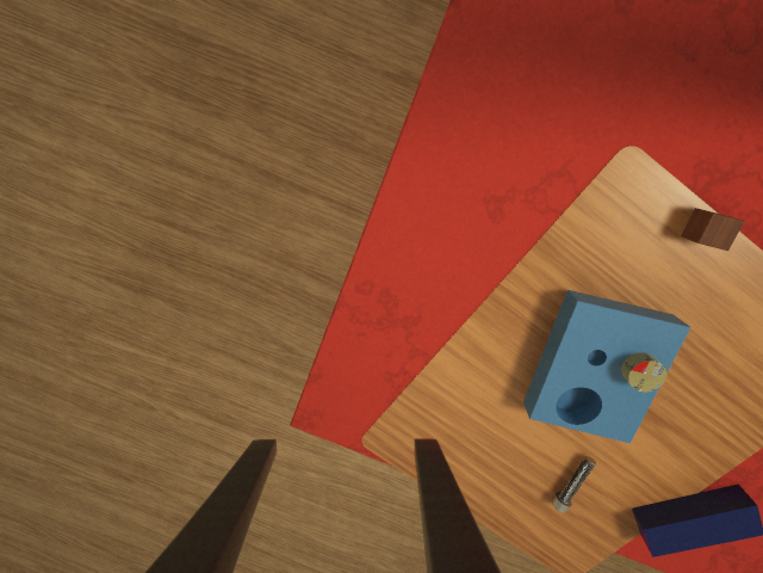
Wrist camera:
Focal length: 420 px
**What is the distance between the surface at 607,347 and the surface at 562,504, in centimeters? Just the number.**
19.7

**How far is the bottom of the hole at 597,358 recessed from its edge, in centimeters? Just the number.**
1.0

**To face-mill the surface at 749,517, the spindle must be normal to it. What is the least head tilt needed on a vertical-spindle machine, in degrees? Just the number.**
0

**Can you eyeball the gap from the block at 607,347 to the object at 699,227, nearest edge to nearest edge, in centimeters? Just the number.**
7.0

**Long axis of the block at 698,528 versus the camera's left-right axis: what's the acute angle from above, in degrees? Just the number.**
24

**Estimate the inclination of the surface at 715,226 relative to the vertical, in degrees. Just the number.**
89

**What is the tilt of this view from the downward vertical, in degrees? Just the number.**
20

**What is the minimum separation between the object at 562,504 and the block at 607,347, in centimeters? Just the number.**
4.3

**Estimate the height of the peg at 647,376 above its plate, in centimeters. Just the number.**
1.5

